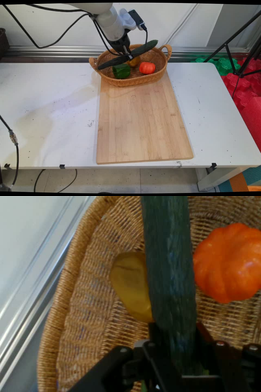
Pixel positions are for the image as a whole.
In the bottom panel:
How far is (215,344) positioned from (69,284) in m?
0.23

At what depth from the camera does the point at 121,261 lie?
29.5cm

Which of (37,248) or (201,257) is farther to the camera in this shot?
(37,248)

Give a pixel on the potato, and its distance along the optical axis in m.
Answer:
[131, 288], 0.278 m

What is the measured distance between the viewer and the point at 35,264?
408 millimetres

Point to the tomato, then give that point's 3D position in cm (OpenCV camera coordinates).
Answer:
(228, 261), at (9.5, -3.1, 24.3)

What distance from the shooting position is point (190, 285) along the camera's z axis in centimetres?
15.6

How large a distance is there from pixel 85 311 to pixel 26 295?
134mm

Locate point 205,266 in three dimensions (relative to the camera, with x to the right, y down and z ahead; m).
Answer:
(0.078, -0.028, 0.259)

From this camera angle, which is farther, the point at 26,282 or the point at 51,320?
the point at 26,282

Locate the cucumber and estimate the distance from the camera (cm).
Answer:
(170, 277), 15.3 cm

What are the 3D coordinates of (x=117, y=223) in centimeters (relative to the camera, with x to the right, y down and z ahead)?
(-1.8, -9.6, 33.9)

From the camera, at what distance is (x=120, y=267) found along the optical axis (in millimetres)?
293

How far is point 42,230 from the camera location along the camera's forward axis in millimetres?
411

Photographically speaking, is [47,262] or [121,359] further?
[47,262]

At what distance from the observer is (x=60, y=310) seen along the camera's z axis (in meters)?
0.32

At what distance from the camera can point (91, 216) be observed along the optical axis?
32.7cm

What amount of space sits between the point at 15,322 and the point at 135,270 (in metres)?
0.26

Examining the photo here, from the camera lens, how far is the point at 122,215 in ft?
1.11

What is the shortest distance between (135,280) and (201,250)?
7.8cm
